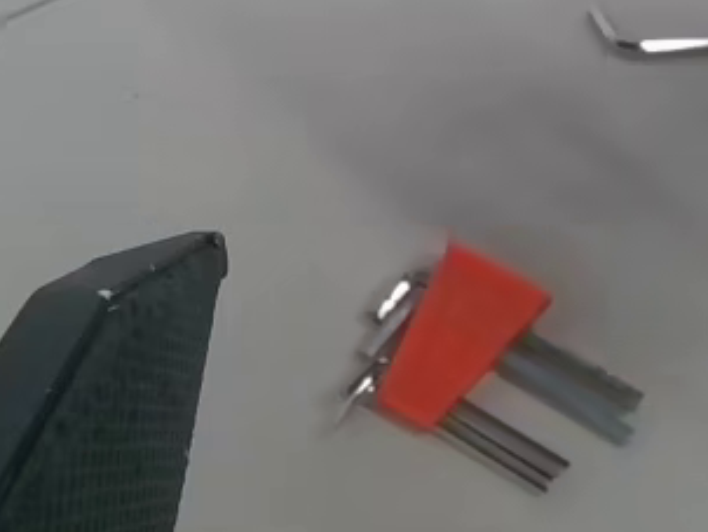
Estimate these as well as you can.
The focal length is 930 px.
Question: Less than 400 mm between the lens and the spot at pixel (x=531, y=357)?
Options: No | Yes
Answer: Yes

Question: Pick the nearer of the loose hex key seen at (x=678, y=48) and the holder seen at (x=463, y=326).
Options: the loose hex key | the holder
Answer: the holder

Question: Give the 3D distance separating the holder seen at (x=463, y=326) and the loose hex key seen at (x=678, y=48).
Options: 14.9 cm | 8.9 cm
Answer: 14.9 cm

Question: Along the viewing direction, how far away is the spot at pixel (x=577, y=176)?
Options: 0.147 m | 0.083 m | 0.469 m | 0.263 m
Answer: 0.263 m

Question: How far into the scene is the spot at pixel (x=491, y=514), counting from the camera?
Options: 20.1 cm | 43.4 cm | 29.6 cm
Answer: 20.1 cm

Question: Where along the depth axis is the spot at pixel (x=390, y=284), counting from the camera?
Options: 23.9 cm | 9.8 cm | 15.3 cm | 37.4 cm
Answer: 23.9 cm

